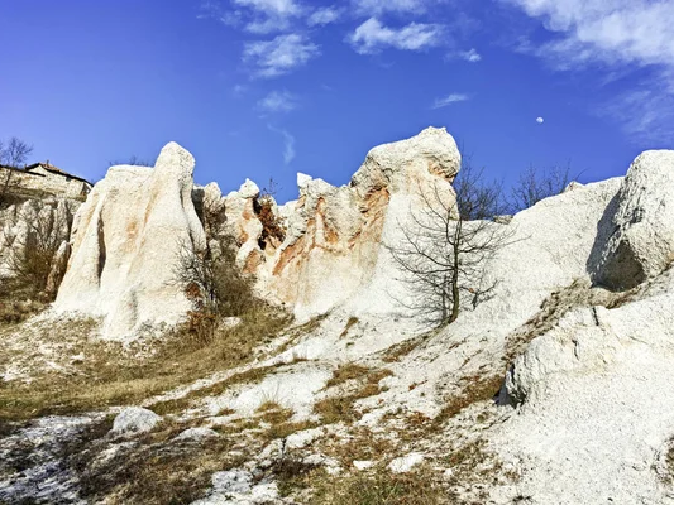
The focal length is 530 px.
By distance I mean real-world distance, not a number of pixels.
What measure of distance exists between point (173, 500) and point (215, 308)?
17.9 metres

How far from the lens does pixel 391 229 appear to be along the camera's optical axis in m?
22.9

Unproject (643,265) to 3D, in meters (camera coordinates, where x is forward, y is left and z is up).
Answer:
(11.38, -6.62, -0.29)

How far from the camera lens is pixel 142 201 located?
29.0 m

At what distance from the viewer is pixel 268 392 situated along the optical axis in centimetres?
1393

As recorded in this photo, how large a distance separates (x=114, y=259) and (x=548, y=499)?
25706 millimetres

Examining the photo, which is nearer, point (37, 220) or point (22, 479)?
point (22, 479)

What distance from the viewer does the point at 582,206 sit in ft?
52.6

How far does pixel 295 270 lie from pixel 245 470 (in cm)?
1926

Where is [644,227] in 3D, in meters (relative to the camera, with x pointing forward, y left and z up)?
(11.33, -6.62, 0.53)

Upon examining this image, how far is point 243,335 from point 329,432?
44.5ft

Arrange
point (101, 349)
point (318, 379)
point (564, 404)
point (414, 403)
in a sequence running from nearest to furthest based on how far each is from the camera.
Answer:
point (564, 404) → point (414, 403) → point (318, 379) → point (101, 349)

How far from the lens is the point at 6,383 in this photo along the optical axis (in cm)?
1907

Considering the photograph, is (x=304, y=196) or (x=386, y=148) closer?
(x=386, y=148)

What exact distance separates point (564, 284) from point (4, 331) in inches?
929

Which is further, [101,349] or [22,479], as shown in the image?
[101,349]

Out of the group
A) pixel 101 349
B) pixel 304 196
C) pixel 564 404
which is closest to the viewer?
pixel 564 404

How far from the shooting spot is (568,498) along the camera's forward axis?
6346mm

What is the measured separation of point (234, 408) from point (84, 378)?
31.0ft

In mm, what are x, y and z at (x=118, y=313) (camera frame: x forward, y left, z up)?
(23845, 9619, -2700)

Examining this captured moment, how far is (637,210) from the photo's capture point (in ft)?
39.5

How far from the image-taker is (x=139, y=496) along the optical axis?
7.60 meters

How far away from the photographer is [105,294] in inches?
1045
